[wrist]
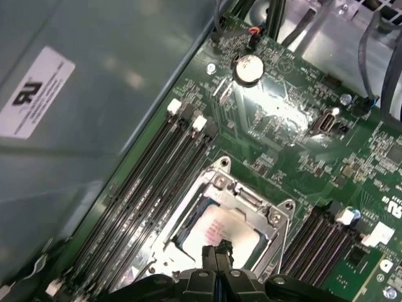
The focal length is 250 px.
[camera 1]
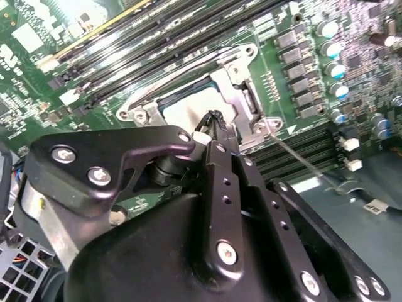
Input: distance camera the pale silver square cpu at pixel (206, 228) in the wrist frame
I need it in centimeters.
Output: 17.6 centimeters
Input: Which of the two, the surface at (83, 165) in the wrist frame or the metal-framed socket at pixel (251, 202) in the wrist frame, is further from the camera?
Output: the metal-framed socket at pixel (251, 202) in the wrist frame
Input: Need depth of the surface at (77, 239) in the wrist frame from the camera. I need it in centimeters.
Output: 18.6 centimeters
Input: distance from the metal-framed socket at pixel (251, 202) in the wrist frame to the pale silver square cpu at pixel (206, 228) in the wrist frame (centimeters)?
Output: 3.7 centimeters
